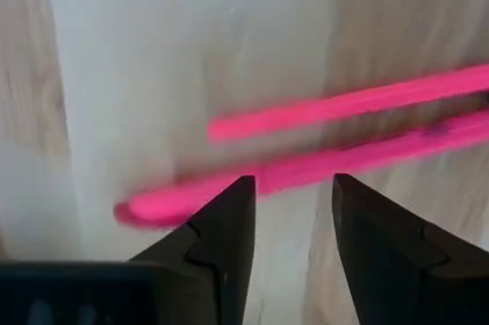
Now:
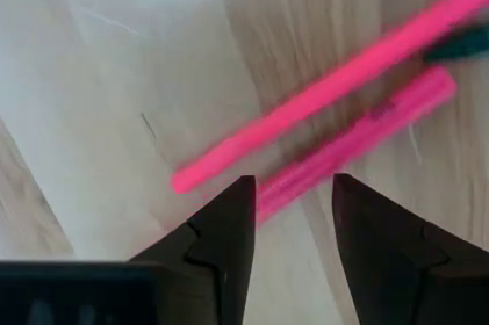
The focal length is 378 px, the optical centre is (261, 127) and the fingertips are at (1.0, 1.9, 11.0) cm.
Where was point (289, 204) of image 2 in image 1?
[308, 184]
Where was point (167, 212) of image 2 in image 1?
[187, 153]
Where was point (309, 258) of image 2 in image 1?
[302, 235]
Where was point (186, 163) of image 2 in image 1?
[229, 114]
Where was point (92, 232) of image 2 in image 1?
[99, 146]
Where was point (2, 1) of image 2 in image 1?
out of view
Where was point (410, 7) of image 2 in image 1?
out of view
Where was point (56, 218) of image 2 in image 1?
[65, 122]
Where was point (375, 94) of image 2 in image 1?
[431, 113]
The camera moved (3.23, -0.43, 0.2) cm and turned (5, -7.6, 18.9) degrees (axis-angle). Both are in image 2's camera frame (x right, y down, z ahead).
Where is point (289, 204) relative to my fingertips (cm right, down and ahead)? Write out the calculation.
Match in image 1: (308, 184)
Lens distortion: small
Without the rotation = (308, 184) rotated by (-5, 7.6, -18.9) degrees = (383, 192)
Shift in x = 383 - 289 = 94 px
Pixels from centre = 383 - 261 = 122 px
Depth = (focal length · move right - pixels from centre · move ahead) / shift = (378 · 3.23 - 122 · 0.2) / 94 = (1220.94 - 24.4) / 94 = 1196.54 / 94 = 12.7 cm
Right of the camera = (x - centre x) · depth / focal length = (289 - 261) · 12.7 / 378 = 0.9 cm
Down from the camera = (y - centre y) · depth / focal length = (204 - 127) · 12.7 / 378 = 2.6 cm
From the fingertips = (right, down, depth) - fingertips = (0.9, 2.6, 12.7) - (1.0, 1.9, 11.0) = (-0.1, 0.7, 1.7) cm
Is that point where the fingertips would close? maybe
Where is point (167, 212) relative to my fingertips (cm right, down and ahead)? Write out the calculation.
Match in image 1: (187, 153)
Lens distortion: small
Without the rotation = (187, 153) rotated by (-5, 7.6, -18.9) degrees = (254, 200)
Shift in x = 254 - 167 = 87 px
Pixels from centre = 254 - 261 = -7 px
Depth = (focal length · move right - pixels from centre · move ahead) / shift = (378 · 3.23 - (-7) · 0.2) / 87 = (1220.94 - (-1.4)) / 87 = 1222.34 / 87 = 14.0 cm
Right of the camera = (x - centre x) · depth / focal length = (167 - 261) · 14.0 / 378 = -3.5 cm
Down from the camera = (y - centre y) · depth / focal length = (212 - 127) · 14.0 / 378 = 3.1 cm
From the fingertips = (right, down, depth) - fingertips = (-3.5, 3.1, 14.0) - (1.0, 1.9, 11.0) = (-4.5, 1.2, 3.0) cm
Is that point where the fingertips would close? no
